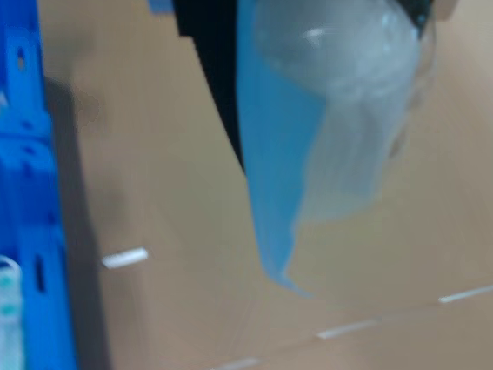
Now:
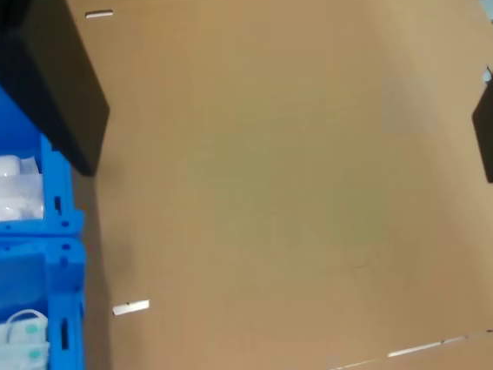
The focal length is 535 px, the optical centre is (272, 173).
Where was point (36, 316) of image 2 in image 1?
[9, 265]
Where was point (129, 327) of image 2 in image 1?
[124, 278]
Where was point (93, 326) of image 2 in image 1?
[81, 279]
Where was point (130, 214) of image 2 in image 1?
[120, 154]
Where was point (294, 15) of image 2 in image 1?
out of view
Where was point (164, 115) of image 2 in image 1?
[155, 49]
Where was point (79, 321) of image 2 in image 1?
[57, 258]
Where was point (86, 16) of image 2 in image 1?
out of view
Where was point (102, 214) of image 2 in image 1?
[87, 156]
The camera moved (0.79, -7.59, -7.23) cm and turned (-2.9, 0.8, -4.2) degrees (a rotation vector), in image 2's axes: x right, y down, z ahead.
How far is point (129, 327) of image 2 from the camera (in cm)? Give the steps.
Same point in image 1: (124, 278)
Lens distortion: small
Corrected for the turn = (124, 278) rotated by (2.9, -0.8, 4.2) degrees = (111, 239)
Shift in y = 239 - 327 = -88 px
Pixels from centre = 239 - 173 = 66 px
Depth = (focal length * move down - pixels from centre * move ahead) / shift = (535 * (-7.59) - 66 * (-7.23)) / (-88) = (-4060.65 - (-477.18)) / (-88) = -3583.47 / (-88) = 40.7 cm
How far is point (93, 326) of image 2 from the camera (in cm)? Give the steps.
Same point in image 1: (81, 279)
Lens distortion: small
Corrected for the turn = (81, 279) rotated by (2.9, -0.8, 4.2) degrees = (68, 237)
Shift in y = 237 - 326 = -89 px
Pixels from centre = 237 - 173 = 64 px
Depth = (focal length * move down - pixels from centre * move ahead) / shift = (535 * (-7.59) - 64 * (-7.23)) / (-89) = (-4060.65 - (-462.72)) / (-89) = -3597.93 / (-89) = 40.4 cm
